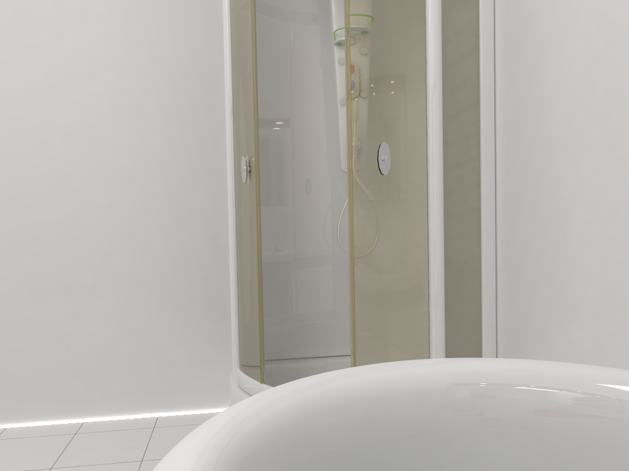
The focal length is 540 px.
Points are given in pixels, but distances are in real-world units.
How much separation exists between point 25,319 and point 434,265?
6.12 feet

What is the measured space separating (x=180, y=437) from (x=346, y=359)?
835mm

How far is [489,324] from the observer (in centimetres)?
188

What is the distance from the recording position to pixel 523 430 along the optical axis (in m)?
0.99

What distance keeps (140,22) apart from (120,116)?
443 mm

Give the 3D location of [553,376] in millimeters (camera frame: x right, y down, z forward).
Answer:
(437, 258, 996)

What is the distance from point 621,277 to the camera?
1280mm

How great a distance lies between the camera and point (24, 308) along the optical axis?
2.48 metres

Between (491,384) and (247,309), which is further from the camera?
(247,309)

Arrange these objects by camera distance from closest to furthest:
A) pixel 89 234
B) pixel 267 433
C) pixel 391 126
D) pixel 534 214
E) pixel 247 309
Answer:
1. pixel 267 433
2. pixel 534 214
3. pixel 391 126
4. pixel 247 309
5. pixel 89 234

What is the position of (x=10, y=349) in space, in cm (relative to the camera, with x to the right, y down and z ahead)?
(-138, 52, 248)

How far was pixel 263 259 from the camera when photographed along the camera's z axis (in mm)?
2611

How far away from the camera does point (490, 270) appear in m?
1.87

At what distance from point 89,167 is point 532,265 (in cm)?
193

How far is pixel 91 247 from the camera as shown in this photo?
8.25ft

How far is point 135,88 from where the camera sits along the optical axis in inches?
99.0

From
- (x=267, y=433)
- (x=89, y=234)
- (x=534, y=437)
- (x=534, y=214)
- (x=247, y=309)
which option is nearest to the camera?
(x=267, y=433)

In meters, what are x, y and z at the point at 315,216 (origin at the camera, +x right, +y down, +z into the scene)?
(0.00, -0.09, 2.64)

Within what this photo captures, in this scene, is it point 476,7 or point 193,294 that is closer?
point 476,7

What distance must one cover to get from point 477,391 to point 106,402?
6.75 ft

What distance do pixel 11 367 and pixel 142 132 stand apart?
1224mm

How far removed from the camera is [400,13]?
69.8 inches
